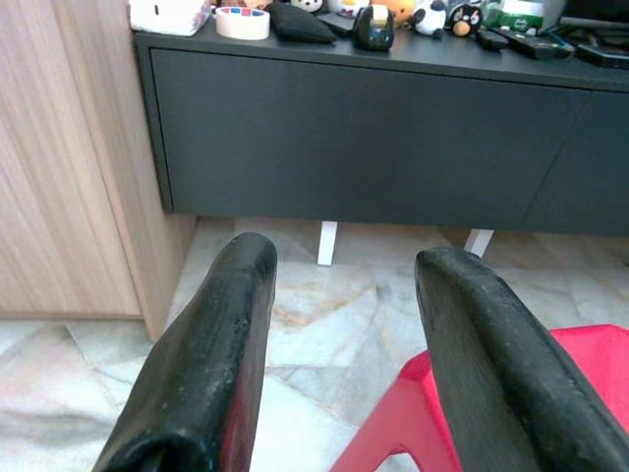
What is the depth value of the surface at (182,67) (millimetres)? Tell me briefly.
Answer:
Depth: 643 mm.
Work out how far the surface at (399,32) is from the camera's viewpoint. Answer in millimetres. Tell me briefly.
Answer:
Approximately 829 mm.
i need the depth for the surface at (160,144)
Answer in millimetres. Tell me briefly.
Answer:
Its depth is about 722 mm.
